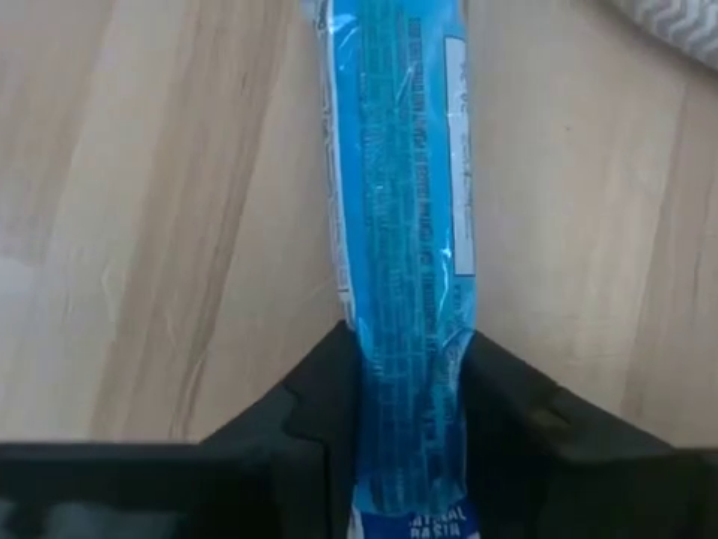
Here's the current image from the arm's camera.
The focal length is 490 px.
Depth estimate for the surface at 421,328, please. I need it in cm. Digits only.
8.3
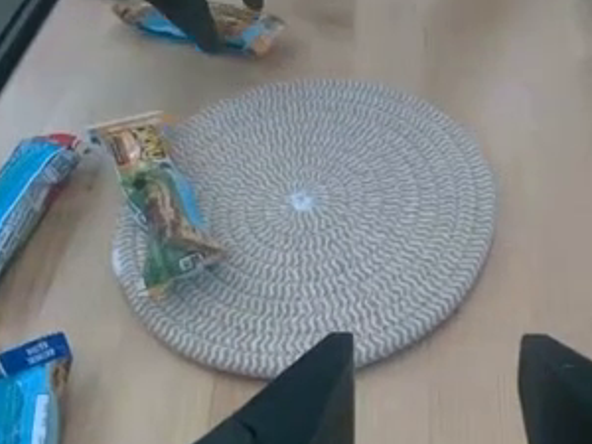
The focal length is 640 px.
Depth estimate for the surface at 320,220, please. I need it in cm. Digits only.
32.5
